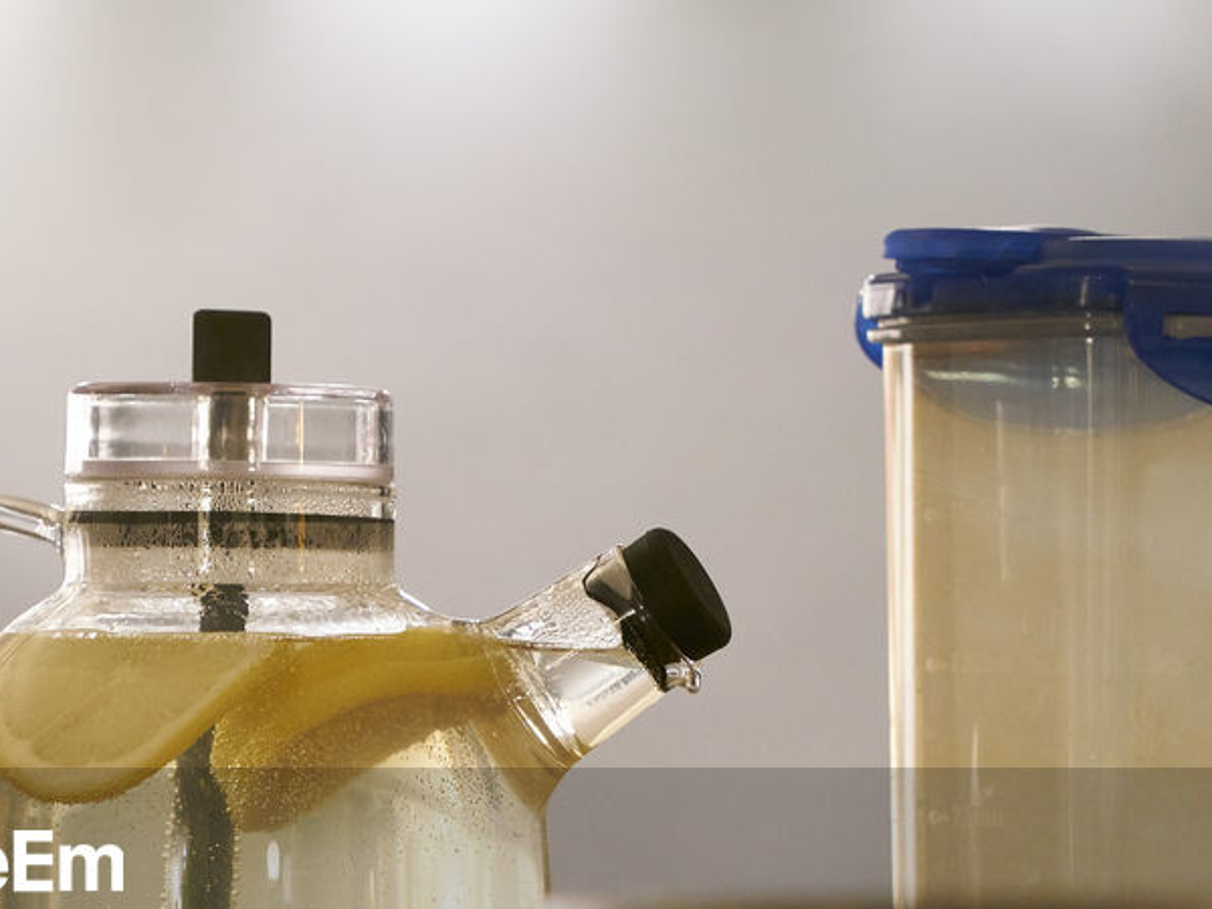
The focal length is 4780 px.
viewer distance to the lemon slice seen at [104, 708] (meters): 0.93
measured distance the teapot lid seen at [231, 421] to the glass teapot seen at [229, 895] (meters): 0.10
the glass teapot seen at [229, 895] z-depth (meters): 0.92
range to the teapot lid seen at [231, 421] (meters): 0.96
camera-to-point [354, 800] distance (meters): 0.93
